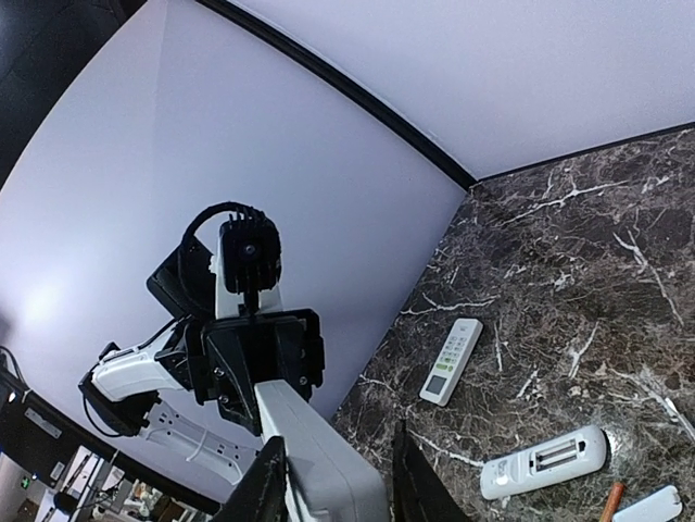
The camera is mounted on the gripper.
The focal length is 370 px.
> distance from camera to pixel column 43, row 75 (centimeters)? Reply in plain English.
Measured from the camera, pixel column 43, row 75 is 177.4 centimeters away.
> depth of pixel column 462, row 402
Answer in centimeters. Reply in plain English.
The estimated depth of pixel column 462, row 402 from the camera is 46.2 centimeters.
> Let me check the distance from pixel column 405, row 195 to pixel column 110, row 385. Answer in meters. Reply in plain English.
Going straight from pixel column 405, row 195 to pixel column 110, row 385 covers 0.714 meters.
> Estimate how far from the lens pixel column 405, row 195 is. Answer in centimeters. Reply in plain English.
Looking through the camera, pixel column 405, row 195 is about 85.2 centimeters away.
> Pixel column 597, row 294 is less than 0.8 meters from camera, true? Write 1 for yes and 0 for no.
1
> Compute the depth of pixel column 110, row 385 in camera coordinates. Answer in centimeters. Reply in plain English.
Pixel column 110, row 385 lies at roughly 42.6 centimeters from the camera.
